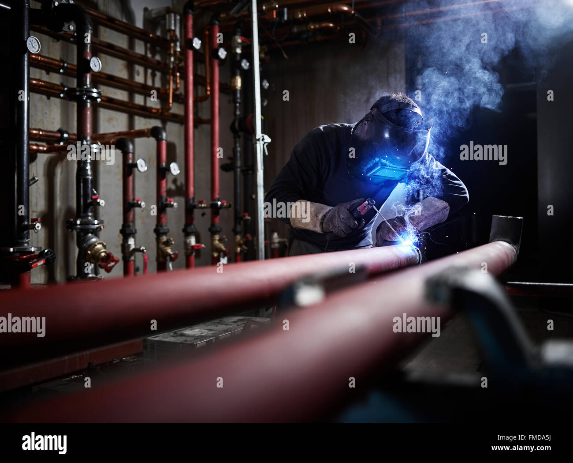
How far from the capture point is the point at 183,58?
131 inches

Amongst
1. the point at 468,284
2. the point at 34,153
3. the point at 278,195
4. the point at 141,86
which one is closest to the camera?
the point at 468,284

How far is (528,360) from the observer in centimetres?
39

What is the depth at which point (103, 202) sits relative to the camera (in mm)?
2336

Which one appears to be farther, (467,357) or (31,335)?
(467,357)

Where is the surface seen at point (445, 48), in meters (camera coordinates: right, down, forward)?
(0.90, -1.04, 2.46)

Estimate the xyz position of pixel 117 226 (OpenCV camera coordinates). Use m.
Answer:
(-1.21, -0.04, 3.10)

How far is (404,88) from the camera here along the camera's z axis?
251cm

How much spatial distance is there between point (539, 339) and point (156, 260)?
2.53 metres

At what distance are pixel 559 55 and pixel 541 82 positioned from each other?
0.66 feet

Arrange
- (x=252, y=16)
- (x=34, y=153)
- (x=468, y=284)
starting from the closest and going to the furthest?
(x=468, y=284) < (x=252, y=16) < (x=34, y=153)

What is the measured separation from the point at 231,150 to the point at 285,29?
1182mm

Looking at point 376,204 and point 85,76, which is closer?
point 376,204

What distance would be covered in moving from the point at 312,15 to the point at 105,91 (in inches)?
62.2

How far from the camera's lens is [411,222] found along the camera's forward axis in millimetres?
1537

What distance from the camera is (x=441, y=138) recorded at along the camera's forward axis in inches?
84.7

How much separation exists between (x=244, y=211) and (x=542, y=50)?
264 cm

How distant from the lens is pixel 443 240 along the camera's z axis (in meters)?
2.01

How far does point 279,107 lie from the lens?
11.3 feet

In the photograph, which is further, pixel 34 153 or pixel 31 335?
pixel 34 153

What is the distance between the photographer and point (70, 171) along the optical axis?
2.75 metres

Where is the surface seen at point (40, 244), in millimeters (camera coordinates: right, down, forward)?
(-1484, 77, 2615)

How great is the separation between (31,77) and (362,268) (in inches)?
101
